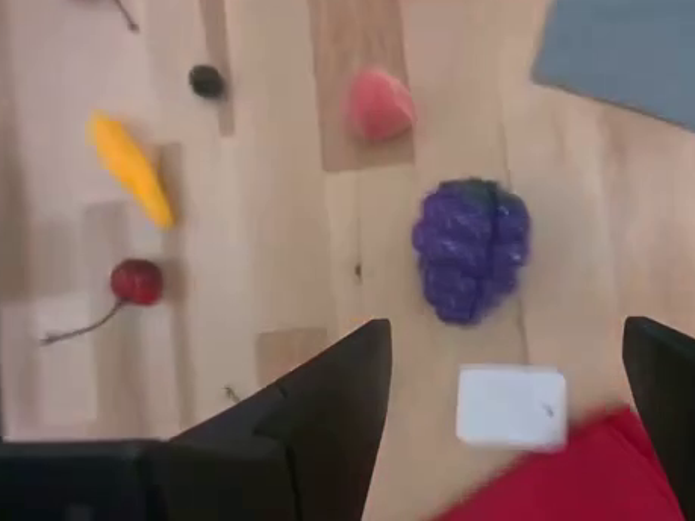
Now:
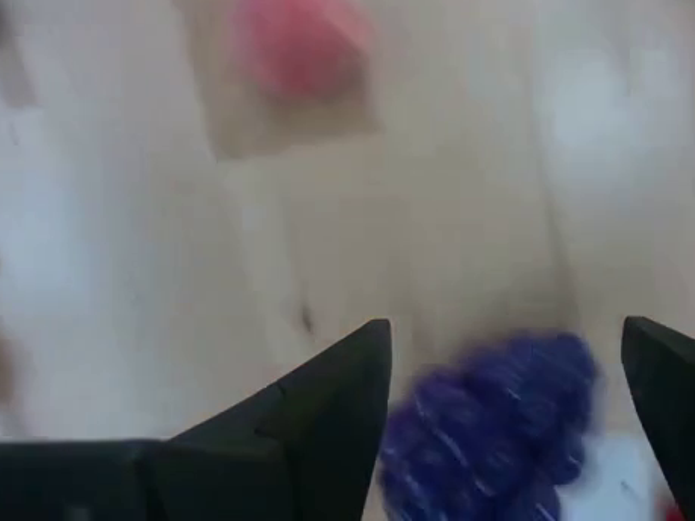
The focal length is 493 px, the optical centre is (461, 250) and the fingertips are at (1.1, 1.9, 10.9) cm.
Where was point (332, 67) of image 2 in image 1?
[394, 125]
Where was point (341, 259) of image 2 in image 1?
[384, 235]
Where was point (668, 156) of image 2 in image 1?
[583, 194]
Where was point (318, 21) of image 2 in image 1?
[390, 104]
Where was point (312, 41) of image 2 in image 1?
[385, 113]
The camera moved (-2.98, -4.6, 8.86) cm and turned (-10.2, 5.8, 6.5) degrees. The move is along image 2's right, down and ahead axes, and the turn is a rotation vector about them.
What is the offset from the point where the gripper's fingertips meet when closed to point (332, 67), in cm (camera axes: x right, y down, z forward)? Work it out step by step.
In image 1: (394, 125)
Lens distortion: small
With the camera's turn undone = (394, 125) rotated by (10.2, -5.8, -6.5) degrees = (316, 35)
Parallax in y = 35 - 67 = -32 px
Pixels from centre = 35 - 250 = -215 px
Depth = (focal length * move down - pixels from centre * move ahead) / parallax = (493 * (-4.6) - (-215) * 8.86) / (-32) = (-2267.8 - (-1904.9)) / (-32) = -362.9 / (-32) = 11.3 cm
Right of the camera = (x - centre x) * depth / focal length = (332 - 461) * 11.3 / 493 = -3.0 cm
Down from the camera = (y - centre y) * depth / focal length = (67 - 250) * 11.3 / 493 = -4.2 cm
Offset = (right, down, depth) - fingertips = (-3.0, -4.2, 11.3) - (1.1, 1.9, 10.9) = (-4.1, -6.1, 0.4) cm
Between the fingers? no
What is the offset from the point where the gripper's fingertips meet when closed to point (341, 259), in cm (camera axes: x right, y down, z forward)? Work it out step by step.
In image 1: (384, 235)
Lens distortion: small
With the camera's turn undone = (384, 235) rotated by (10.2, -5.8, -6.5) degrees = (323, 157)
Parallax in y = 157 - 259 = -102 px
Pixels from centre = 157 - 250 = -93 px
Depth = (focal length * move down - pixels from centre * move ahead) / parallax = (493 * (-4.6) - (-93) * 8.86) / (-102) = (-2267.8 - (-823.98)) / (-102) = -1443.82 / (-102) = 14.2 cm
Right of the camera = (x - centre x) * depth / focal length = (341 - 461) * 14.2 / 493 = -3.5 cm
Down from the camera = (y - centre y) * depth / focal length = (259 - 250) * 14.2 / 493 = 0.3 cm
Offset = (right, down, depth) - fingertips = (-3.5, 0.3, 14.2) - (1.1, 1.9, 10.9) = (-4.6, -1.6, 3.3) cm
Between the fingers? no
